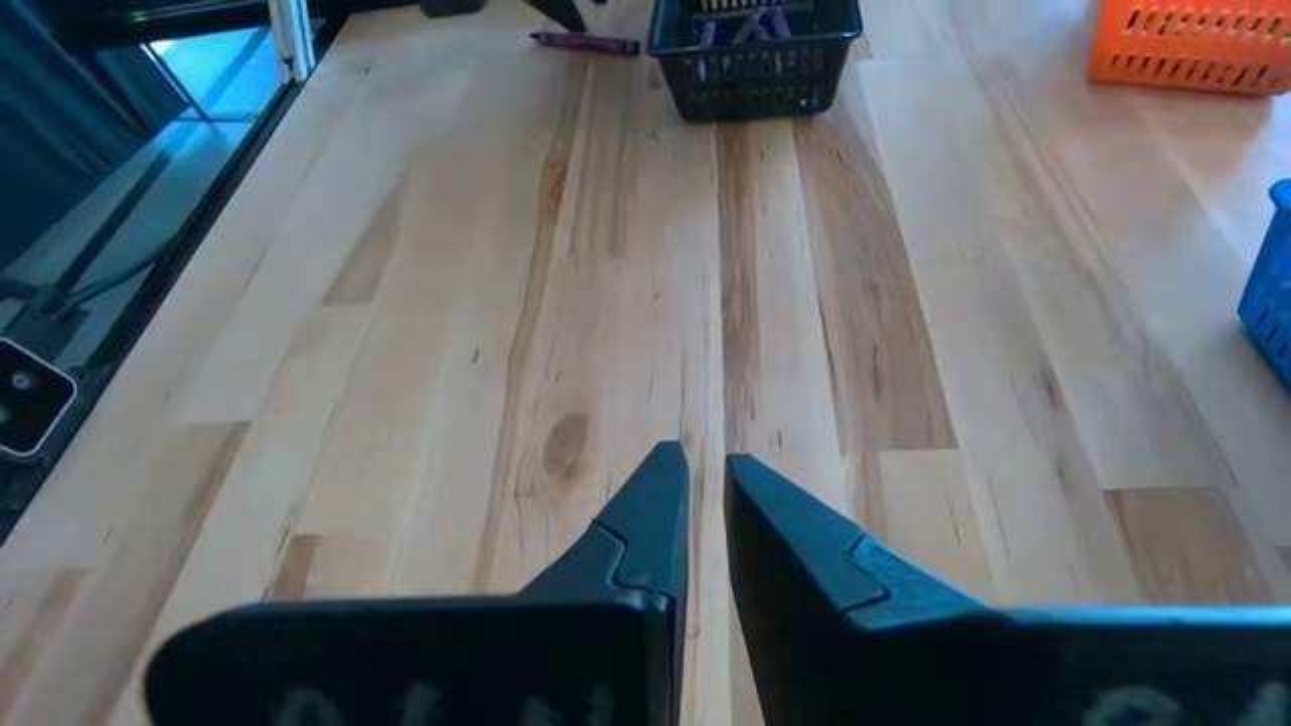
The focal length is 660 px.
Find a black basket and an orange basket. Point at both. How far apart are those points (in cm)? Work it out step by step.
Black basket: pixel (737, 81), depth ≈ 36.2 cm
Orange basket: pixel (1177, 43), depth ≈ 32.8 cm
Offset across the image ≈ 21.8 cm
Depth offset = 36.2 - 32.8 = 3.4 cm
Distance = √(offset across the image² + depth offset²) = √(21.8² + 3.4²) = 22.1 cm
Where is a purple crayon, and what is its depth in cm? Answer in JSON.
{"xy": [575, 41], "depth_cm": 47.5}
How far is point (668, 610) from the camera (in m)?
0.058
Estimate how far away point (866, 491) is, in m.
0.242
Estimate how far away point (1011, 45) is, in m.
0.398
